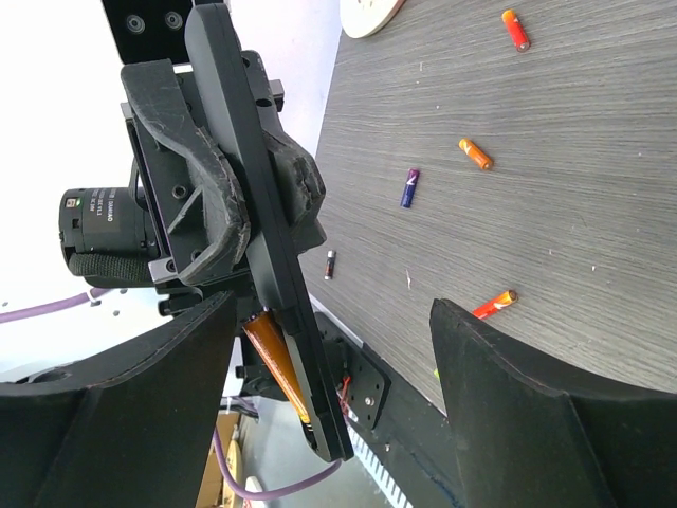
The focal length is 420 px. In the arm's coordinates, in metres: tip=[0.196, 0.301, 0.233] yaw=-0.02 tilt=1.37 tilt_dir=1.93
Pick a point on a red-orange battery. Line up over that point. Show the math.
Red-orange battery: at (515, 31)
Spot straight below the gripper: (332, 303)
Offset right in the picture ≈ -0.048 m, ignoring height (the point only appears right of the landing spot because of the viewpoint)
Offset up in the picture ≈ 0.253 m
Picture right, in the arm's axes = (cos(yaw), sin(yaw)) = (cos(-0.02), sin(-0.02)) = (1.000, -0.020)
Picture up, in the arm's axes = (-sin(yaw), cos(yaw)) = (0.020, 1.000)
Move = offset right · picture right + offset up · picture up = -0.048 · (1.000, -0.020) + 0.253 · (0.020, 1.000) = (-0.043, 0.254) m
Goal = tip + move = (0.196, 0.301) + (-0.043, 0.254) = (0.153, 0.555) m
Length of the move = √((-0.043)² + 0.254²) = 0.258 m
Lined up before the move (within 0.02 m)? 0.258 ≥ 0.02, so no
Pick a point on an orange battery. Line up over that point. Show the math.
Orange battery: at (467, 145)
Spot straight below the gripper: (332, 303)
Offset right in the picture ≈ -0.115 m, ignoring height (the point only appears right of the landing spot because of the viewpoint)
Offset up in the picture ≈ 0.178 m
Picture right, in the arm's axes = (cos(yaw), sin(yaw)) = (cos(-0.02), sin(-0.02)) = (1.000, -0.020)
Picture up, in the arm's axes = (-sin(yaw), cos(yaw)) = (0.020, 1.000)
Move = offset right · picture right + offset up · picture up = -0.115 · (1.000, -0.020) + 0.178 · (0.020, 1.000) = (-0.111, 0.180) m
Goal = tip + move = (0.196, 0.301) + (-0.111, 0.180) = (0.085, 0.481) m
Length of the move = √((-0.111)² + 0.180²) = 0.211 m
Lined up before the move (within 0.02 m)? 0.211 ≥ 0.02, so no
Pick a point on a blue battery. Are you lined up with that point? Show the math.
Blue battery: at (413, 179)
Spot straight below the gripper: (332, 303)
Offset right in the picture ≈ -0.197 m, ignoring height (the point only appears right of the landing spot because of the viewpoint)
Offset up in the picture ≈ 0.178 m
Picture right, in the arm's axes = (cos(yaw), sin(yaw)) = (cos(-0.02), sin(-0.02)) = (1.000, -0.020)
Picture up, in the arm's axes = (-sin(yaw), cos(yaw)) = (0.020, 1.000)
Move = offset right · picture right + offset up · picture up = -0.197 · (1.000, -0.020) + 0.178 · (0.020, 1.000) = (-0.193, 0.182) m
Goal = tip + move = (0.196, 0.301) + (-0.193, 0.182) = (0.003, 0.483) m
Length of the move = √((-0.193)² + 0.182²) = 0.265 m
Lined up (within 0.02 m)? 0.265 ≥ 0.02, so no
